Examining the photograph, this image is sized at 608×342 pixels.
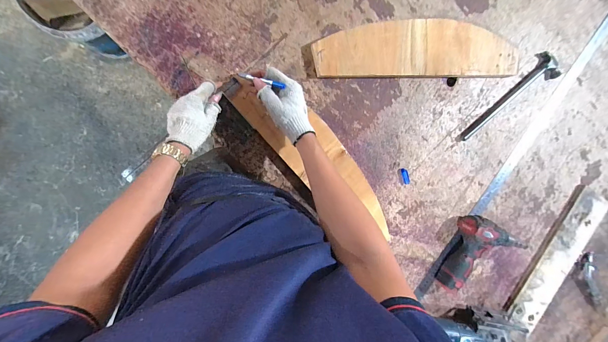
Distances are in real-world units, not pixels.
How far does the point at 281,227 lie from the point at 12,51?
55.85 inches

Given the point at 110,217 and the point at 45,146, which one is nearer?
the point at 110,217

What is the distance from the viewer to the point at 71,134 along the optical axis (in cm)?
114.3

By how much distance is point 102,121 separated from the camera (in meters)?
1.166

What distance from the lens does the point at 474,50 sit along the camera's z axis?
61.0 centimetres

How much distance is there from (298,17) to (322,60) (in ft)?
0.346

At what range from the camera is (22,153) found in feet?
3.622

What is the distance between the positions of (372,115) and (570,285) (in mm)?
711

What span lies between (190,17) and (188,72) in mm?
106

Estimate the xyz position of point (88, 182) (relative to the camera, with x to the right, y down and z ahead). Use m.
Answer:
(-0.954, 0.053, 1.182)

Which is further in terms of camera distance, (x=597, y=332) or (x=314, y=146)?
(x=597, y=332)

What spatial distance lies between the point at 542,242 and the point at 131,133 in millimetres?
1505

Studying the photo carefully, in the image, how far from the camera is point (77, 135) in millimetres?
1149

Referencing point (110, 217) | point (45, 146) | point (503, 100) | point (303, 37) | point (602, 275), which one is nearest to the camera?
point (110, 217)

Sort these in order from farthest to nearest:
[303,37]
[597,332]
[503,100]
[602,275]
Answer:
[597,332] → [602,275] → [503,100] → [303,37]

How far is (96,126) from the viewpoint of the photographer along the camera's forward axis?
3.820ft

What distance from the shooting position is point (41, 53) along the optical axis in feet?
3.527

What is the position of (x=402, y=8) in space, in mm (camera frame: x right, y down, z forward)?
(219, -363, 596)

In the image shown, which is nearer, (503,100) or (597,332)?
(503,100)

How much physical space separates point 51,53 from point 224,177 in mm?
1157

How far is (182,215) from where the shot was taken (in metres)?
0.374

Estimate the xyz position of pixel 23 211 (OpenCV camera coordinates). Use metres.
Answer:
(-1.208, 0.175, 1.152)

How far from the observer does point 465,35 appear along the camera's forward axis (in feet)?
1.977
